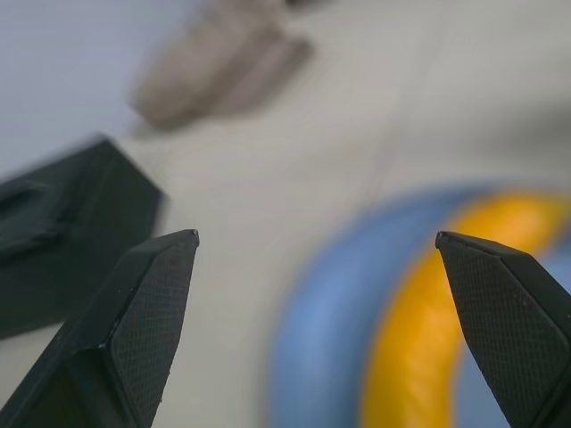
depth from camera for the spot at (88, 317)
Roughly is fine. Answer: Seen from the camera, the spot at (88, 317) lies at a depth of 6 centimetres.
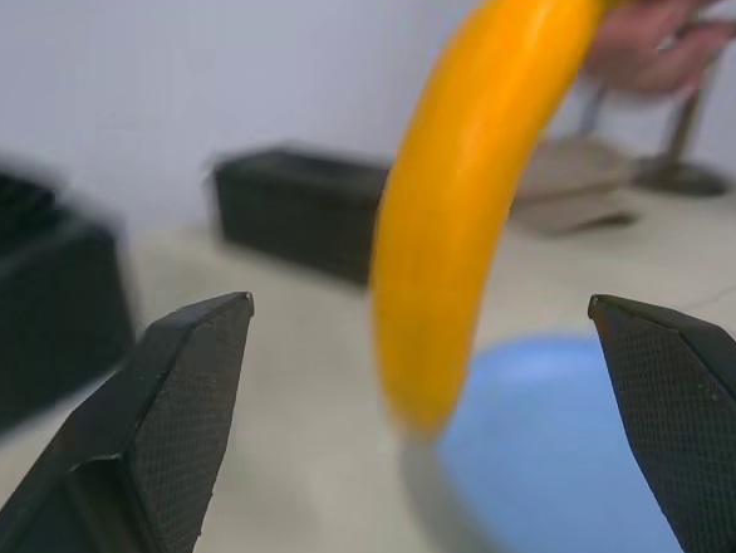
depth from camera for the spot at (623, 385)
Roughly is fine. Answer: Seen from the camera, the spot at (623, 385) lies at a depth of 9 centimetres.
